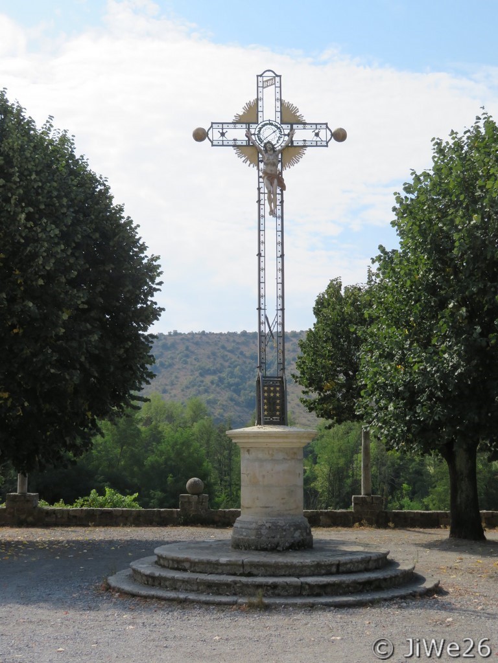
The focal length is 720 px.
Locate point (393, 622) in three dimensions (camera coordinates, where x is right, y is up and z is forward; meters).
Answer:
(1.65, -3.32, 8.23)

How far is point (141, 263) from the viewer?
17.2 metres

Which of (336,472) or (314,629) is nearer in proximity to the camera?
(314,629)

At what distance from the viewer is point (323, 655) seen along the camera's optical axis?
6.95 m

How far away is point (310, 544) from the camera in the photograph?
1141cm

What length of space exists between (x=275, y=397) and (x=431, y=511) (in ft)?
35.8

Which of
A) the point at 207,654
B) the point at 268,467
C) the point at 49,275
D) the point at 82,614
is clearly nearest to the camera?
the point at 207,654

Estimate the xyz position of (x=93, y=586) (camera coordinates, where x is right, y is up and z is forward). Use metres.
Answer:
(-2.32, -3.82, 10.79)

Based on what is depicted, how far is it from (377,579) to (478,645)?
2825mm

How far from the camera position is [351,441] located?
2623 inches

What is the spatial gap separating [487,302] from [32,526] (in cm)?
1331

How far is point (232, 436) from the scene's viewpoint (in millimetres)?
11750

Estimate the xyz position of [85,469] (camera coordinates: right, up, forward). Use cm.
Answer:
(-1087, -918, 4812)

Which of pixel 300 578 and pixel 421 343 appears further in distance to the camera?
pixel 421 343

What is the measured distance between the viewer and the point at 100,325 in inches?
651

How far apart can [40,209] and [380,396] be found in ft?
28.8

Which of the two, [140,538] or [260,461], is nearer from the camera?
[260,461]

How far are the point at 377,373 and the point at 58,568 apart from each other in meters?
8.69

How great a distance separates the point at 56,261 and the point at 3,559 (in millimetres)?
5965

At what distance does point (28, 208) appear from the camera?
576 inches

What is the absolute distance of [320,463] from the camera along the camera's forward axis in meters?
66.1

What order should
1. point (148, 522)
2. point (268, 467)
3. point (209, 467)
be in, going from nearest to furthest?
point (268, 467) < point (148, 522) < point (209, 467)

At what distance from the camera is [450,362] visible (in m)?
15.2
